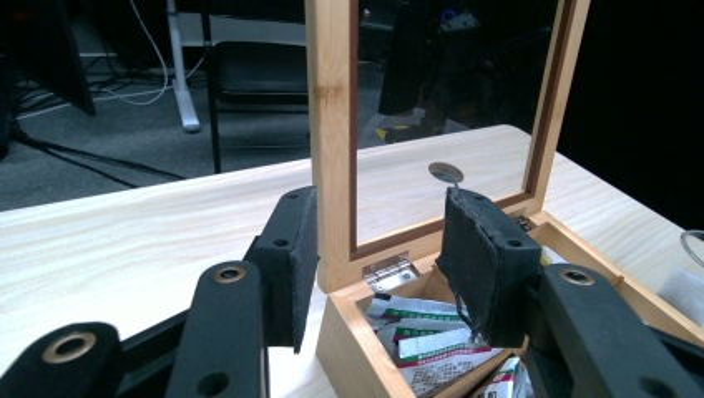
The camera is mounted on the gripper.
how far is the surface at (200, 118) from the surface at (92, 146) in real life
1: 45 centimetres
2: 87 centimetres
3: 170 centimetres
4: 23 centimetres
1
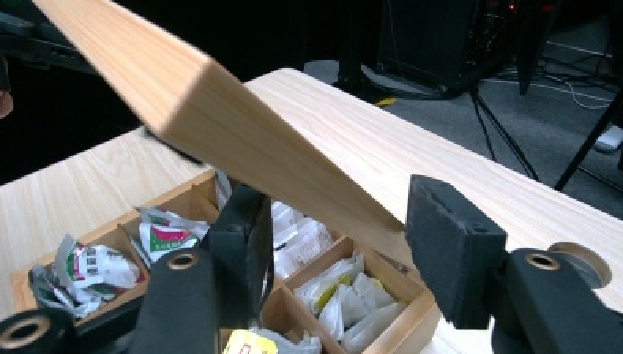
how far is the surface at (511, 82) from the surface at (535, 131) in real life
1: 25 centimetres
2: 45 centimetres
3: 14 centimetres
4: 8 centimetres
2
